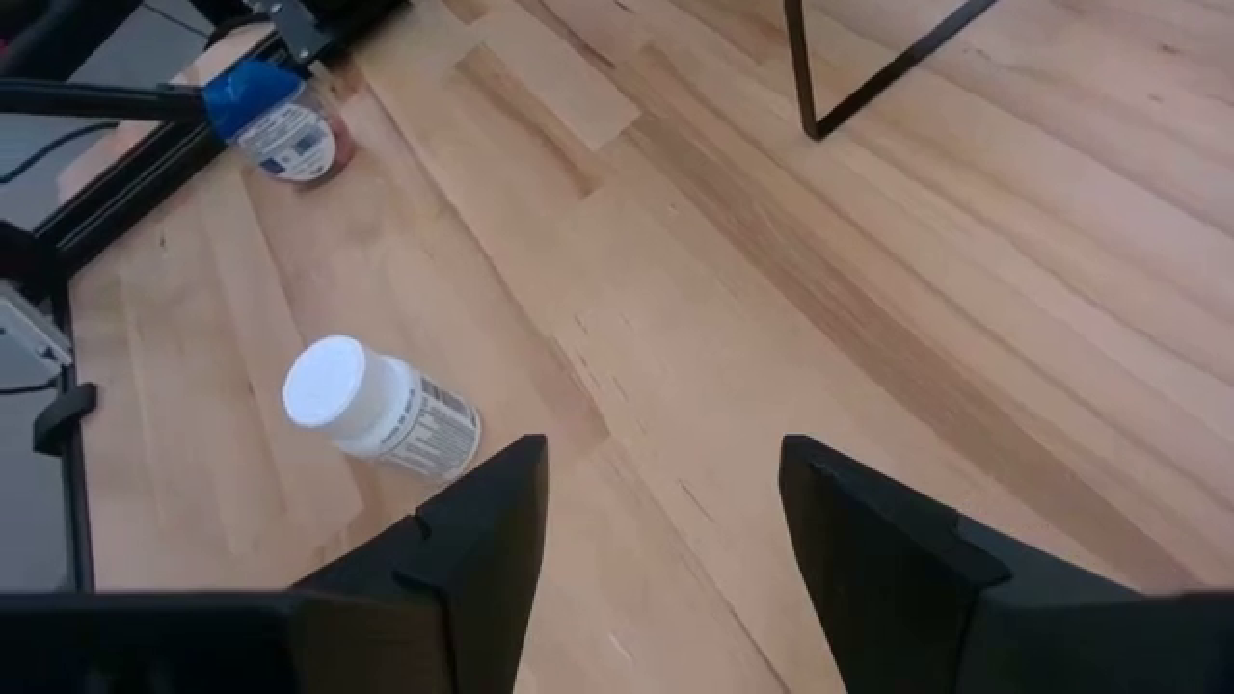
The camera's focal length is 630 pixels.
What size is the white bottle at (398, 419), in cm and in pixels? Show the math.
Real span ≈ 9.8 cm
Opposite edges: (292, 366), (471, 456)
Span in pixels = √((471 - 292)² + (456 - 366)²) = 200 px
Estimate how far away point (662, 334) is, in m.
0.33
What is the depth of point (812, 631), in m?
0.25
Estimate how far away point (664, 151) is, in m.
0.38
